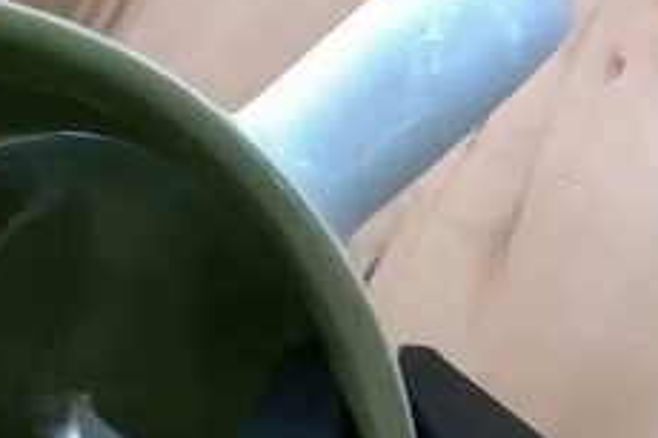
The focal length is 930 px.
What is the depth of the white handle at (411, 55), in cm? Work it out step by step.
Real size ≈ 2.0 cm
Edge pixels: (366, 3), (475, 128)
Apparent size = √((475 - 366)² + (128 - 3)²) = 166 px
Depth = focal length × real size / apparent size = 930 × 2.0 / 166 = 11.2 cm
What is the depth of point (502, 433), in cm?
8.2
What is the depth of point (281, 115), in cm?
10.7
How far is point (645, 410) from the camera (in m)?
0.198
